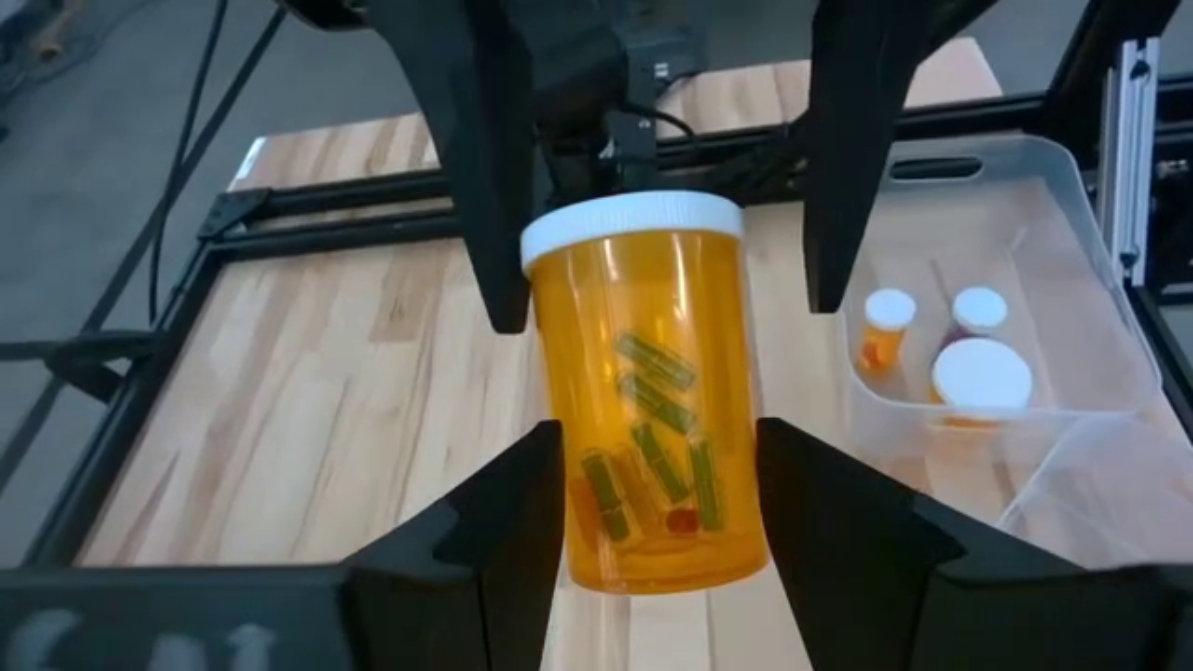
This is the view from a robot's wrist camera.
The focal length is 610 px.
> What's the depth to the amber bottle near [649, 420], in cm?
10
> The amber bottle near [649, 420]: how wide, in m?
0.04
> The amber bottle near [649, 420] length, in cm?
7
